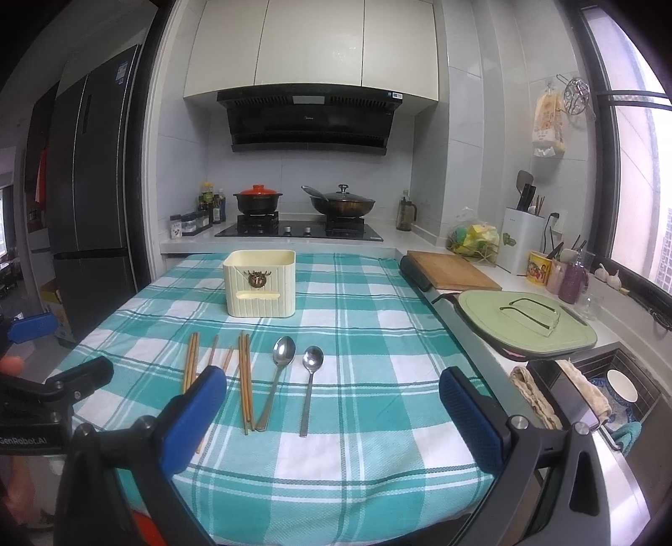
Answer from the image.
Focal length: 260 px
Depth to the point at (480, 483), please. [m] 0.210 m
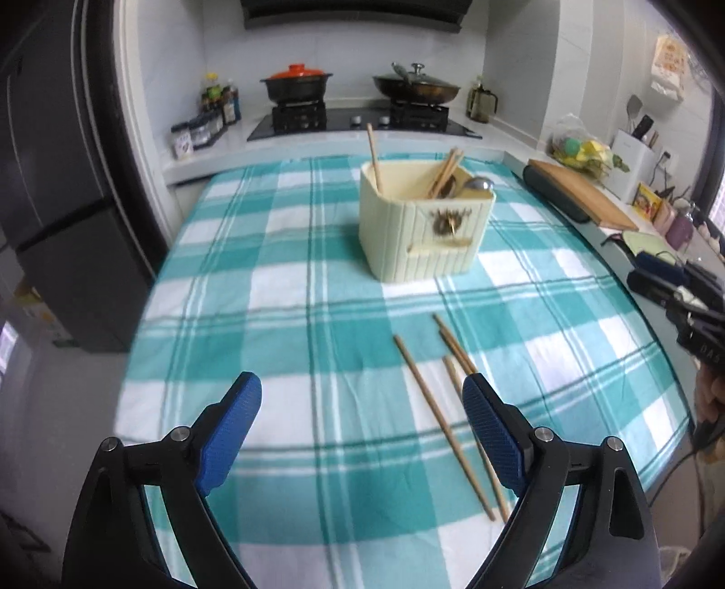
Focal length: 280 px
Depth to the point at (195, 393), please. [m] 0.258 m
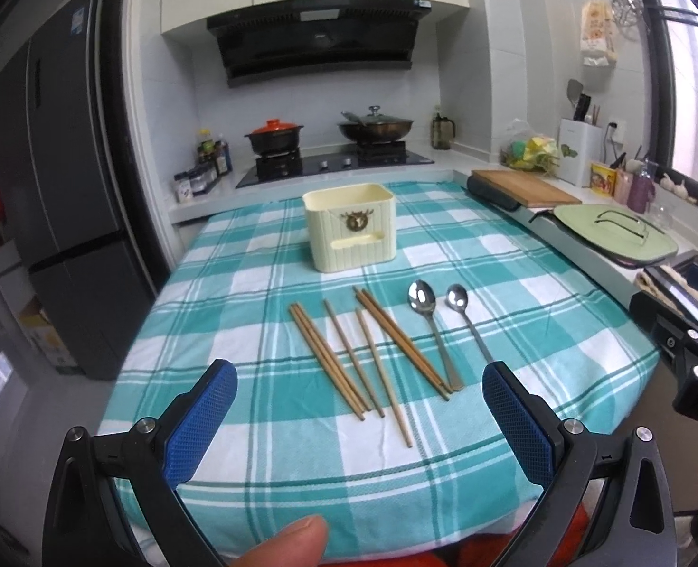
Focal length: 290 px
Depth to the point at (278, 127), please. [m] 1.016 m
